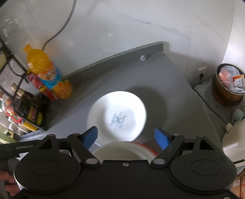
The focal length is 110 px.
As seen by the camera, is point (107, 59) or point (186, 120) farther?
point (107, 59)

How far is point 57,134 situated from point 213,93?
2.669 ft

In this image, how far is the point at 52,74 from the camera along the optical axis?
348 mm

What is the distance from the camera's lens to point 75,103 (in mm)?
426

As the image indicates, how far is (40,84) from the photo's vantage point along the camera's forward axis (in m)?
0.38

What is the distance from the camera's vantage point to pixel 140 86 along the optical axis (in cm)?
39.0

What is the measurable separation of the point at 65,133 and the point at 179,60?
641 millimetres

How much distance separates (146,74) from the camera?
0.41 metres

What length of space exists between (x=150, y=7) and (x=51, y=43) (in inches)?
15.52

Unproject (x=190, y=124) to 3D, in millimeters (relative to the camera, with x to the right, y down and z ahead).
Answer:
(180, 65, 278)

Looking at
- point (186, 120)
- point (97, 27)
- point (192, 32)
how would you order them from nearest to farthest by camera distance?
1. point (186, 120)
2. point (97, 27)
3. point (192, 32)

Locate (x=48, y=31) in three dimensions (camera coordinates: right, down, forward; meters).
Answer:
(-0.282, -0.252, 0.278)

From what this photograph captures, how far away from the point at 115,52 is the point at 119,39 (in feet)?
0.21

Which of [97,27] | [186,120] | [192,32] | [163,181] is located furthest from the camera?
[192,32]

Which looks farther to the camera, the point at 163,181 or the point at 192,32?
the point at 192,32

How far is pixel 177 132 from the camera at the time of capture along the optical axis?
28.0cm

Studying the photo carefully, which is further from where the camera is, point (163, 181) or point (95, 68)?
point (95, 68)

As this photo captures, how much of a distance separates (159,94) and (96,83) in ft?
0.83

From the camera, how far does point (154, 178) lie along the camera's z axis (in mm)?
44

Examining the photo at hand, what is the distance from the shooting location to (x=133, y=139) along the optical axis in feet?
0.91

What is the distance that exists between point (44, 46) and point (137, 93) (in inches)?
15.85

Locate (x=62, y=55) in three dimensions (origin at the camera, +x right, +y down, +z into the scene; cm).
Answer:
(-25.9, -18.6, 38.1)

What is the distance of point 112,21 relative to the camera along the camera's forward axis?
327 millimetres
